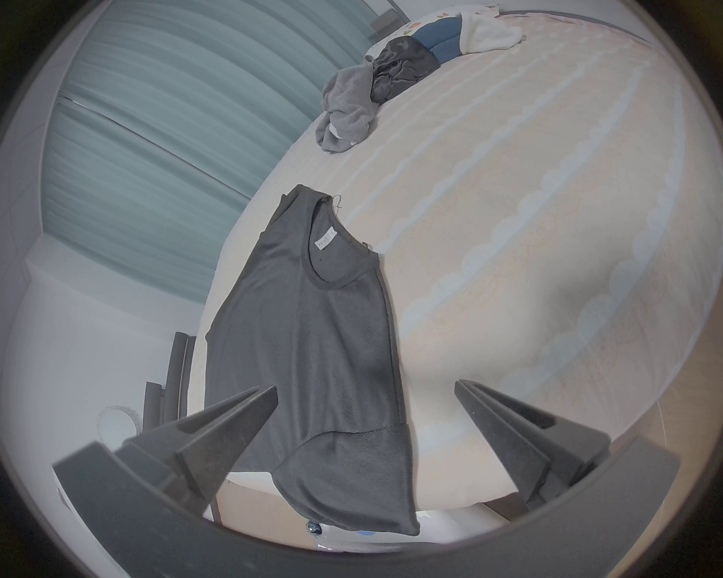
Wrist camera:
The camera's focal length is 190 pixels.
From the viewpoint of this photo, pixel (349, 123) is 0.287 metres away.
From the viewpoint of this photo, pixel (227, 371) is 0.342 metres away.
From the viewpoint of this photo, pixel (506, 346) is 0.093 metres away.
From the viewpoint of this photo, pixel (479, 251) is 0.121 metres away.
